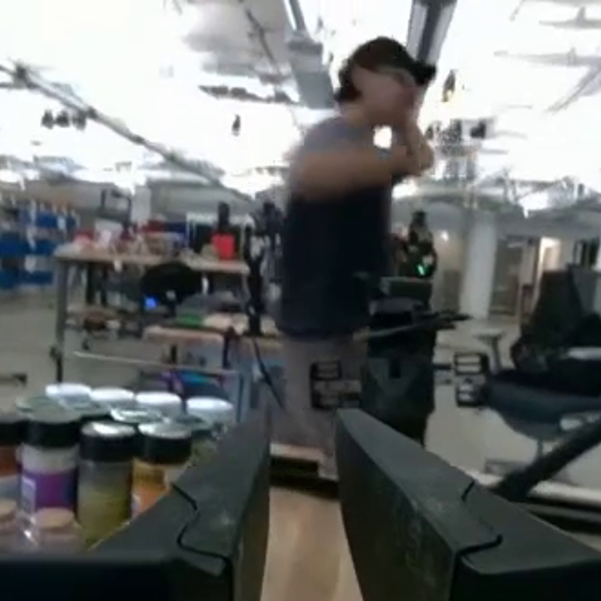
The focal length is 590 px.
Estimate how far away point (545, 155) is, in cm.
500.4
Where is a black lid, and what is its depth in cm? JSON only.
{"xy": [0, 427], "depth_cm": 47.7}
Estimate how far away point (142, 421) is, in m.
0.499
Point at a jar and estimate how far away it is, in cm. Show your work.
Pixel: (106, 436)
Endpoints: (79, 482), (130, 485)
Size in pixels = √((130 - 79)² + (485 - 482)²) = 51 px
Physical size ≈ 4.0 cm
Depth = focal length · physical size / size in pixels = 590 · 4.0 / 51 = 46.3 cm
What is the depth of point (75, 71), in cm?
515.5
